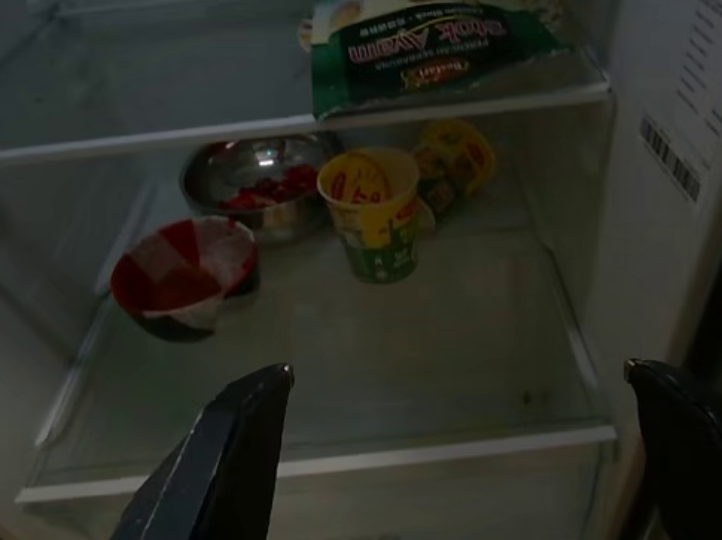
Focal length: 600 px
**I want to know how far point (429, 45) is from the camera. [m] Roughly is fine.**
0.37 metres

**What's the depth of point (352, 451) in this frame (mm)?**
435 millimetres

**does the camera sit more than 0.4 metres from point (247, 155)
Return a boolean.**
true

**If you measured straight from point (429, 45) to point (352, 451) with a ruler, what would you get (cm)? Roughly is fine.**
28 centimetres

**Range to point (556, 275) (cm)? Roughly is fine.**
52 centimetres

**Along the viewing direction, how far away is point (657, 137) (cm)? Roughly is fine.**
30 centimetres

